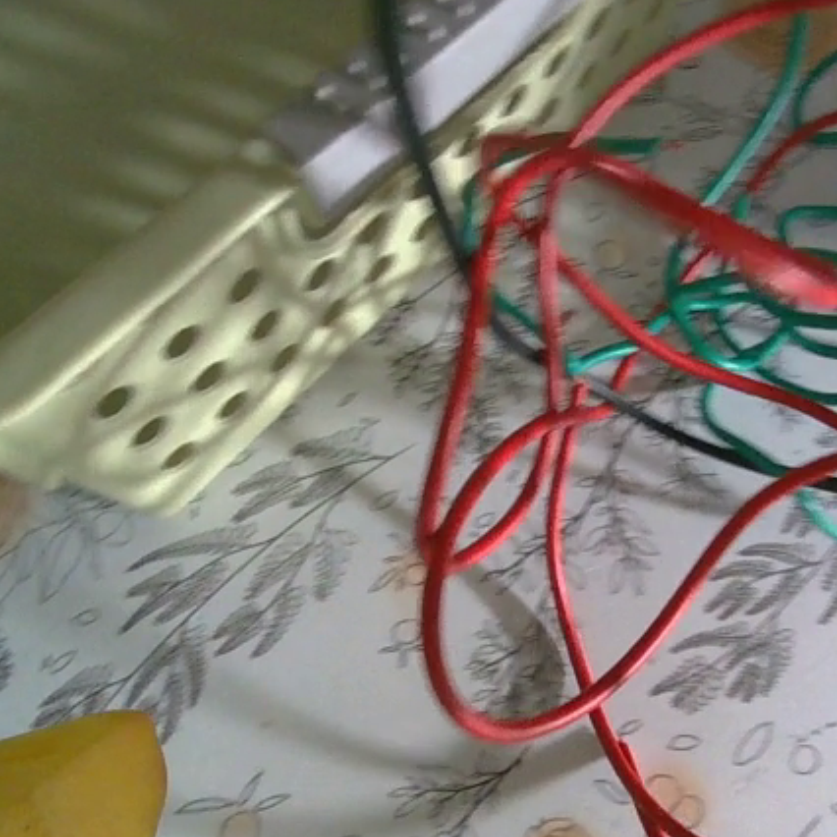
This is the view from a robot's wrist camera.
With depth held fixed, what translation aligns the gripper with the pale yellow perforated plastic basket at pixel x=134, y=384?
0.064 m to the left / 0.028 m up
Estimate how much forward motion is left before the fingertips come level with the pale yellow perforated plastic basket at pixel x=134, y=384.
approximately 0.050 m
